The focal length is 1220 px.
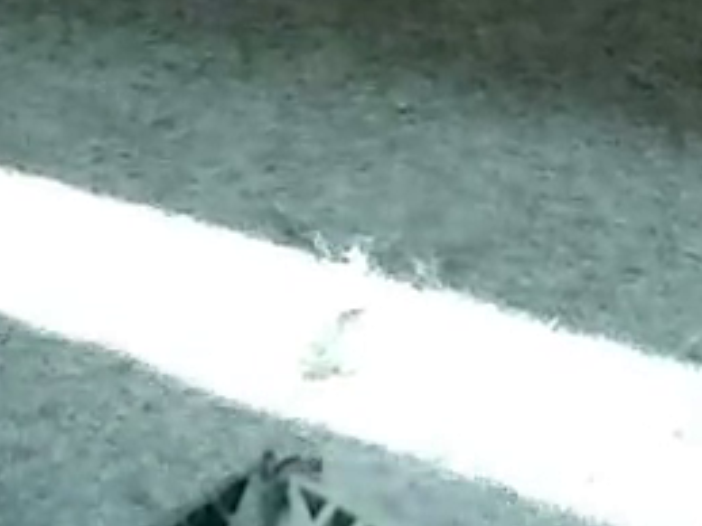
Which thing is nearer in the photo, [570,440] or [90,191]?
[570,440]

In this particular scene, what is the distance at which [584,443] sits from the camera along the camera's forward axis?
279mm

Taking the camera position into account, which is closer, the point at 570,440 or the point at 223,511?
the point at 223,511

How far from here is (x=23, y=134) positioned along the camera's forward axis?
0.332 m

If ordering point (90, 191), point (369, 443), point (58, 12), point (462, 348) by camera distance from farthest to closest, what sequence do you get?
point (58, 12) → point (90, 191) → point (462, 348) → point (369, 443)

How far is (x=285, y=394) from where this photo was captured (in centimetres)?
27.8

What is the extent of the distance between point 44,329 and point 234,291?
4.6cm

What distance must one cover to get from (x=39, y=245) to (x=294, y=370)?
0.073m

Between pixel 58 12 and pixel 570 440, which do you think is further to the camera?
pixel 58 12

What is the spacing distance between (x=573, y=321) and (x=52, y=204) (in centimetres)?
13.6

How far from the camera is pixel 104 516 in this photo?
24.9cm

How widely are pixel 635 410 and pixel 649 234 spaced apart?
0.065m

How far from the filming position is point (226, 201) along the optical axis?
322 millimetres

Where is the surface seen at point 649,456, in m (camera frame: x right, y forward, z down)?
(0.068, 0.278, 0.044)

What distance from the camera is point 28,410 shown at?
0.266 metres

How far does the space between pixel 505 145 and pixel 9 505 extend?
0.177 meters

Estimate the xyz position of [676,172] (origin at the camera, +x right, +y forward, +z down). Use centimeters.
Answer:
(9.4, 35.5, -2.6)

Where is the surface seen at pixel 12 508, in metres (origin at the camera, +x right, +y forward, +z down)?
(-0.069, 0.248, 0.050)

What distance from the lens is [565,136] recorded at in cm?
36.0

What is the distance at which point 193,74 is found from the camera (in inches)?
14.16

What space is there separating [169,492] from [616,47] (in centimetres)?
22.2

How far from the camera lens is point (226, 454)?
0.264 m

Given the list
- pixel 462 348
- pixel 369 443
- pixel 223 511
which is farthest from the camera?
pixel 462 348
